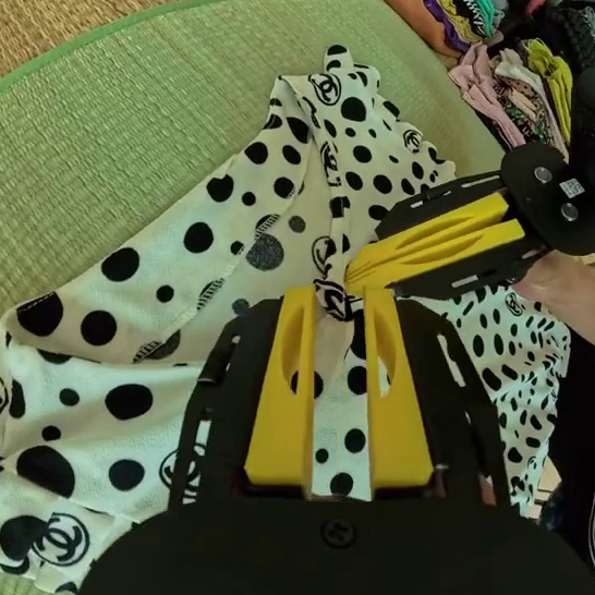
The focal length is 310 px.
Depth comparison of pixel (427, 562) and pixel (474, 85): the farther is pixel (474, 85).
From where the picture was taken, pixel (515, 466) is about 29 centimeters away.
The estimated depth of pixel (311, 238) from the camera is 24 centimeters.
